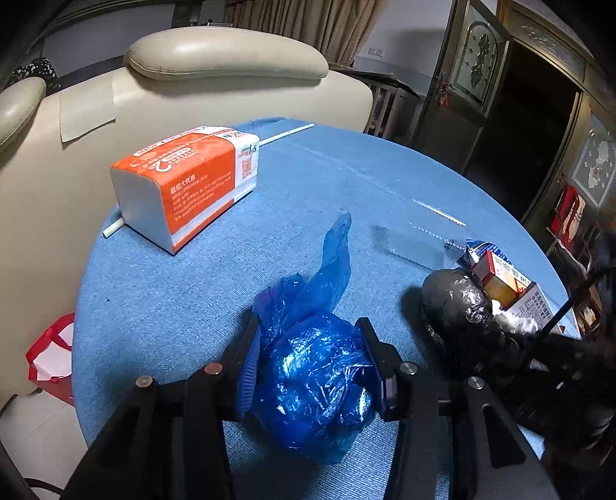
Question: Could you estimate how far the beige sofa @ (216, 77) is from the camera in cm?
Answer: About 34.6 cm

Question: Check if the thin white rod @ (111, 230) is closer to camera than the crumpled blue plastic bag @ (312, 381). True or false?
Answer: False

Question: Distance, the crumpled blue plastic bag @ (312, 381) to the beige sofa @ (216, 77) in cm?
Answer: About 53.6 cm

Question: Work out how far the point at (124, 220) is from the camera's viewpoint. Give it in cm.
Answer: About 19.9 cm

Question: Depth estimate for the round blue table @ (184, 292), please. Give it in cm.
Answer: About 16.3 cm

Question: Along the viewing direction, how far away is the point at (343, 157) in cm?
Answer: About 42.3 cm

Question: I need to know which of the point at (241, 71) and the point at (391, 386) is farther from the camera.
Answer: The point at (241, 71)

